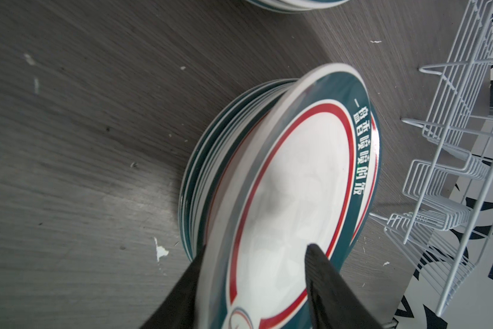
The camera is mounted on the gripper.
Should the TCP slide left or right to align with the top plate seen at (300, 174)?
right
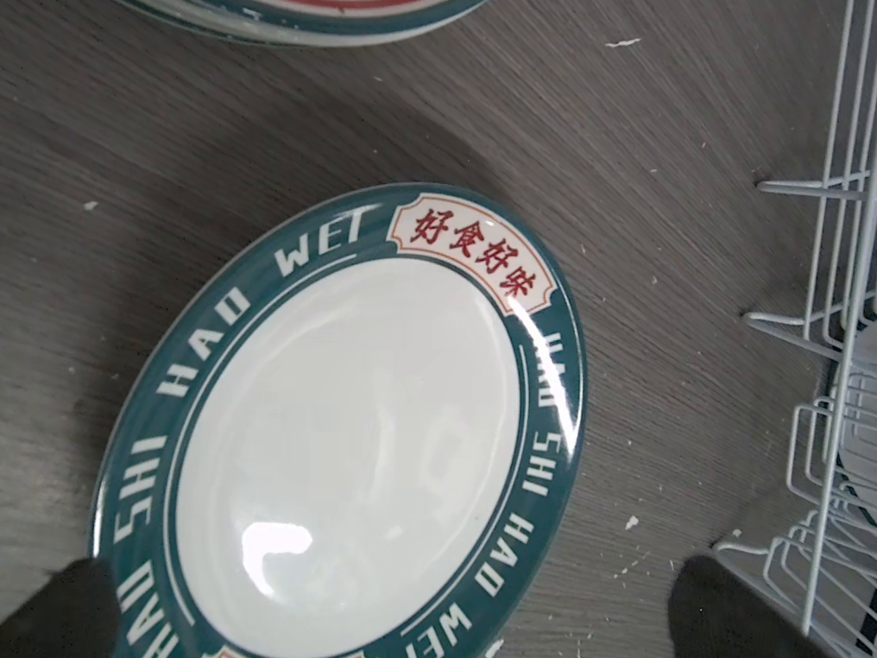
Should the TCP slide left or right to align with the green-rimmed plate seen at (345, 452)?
left
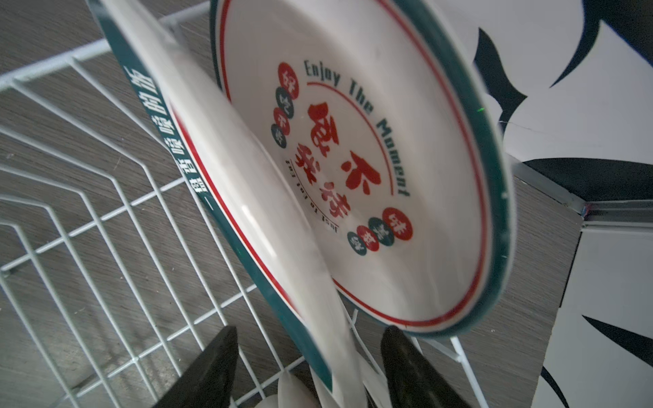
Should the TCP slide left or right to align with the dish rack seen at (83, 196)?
left
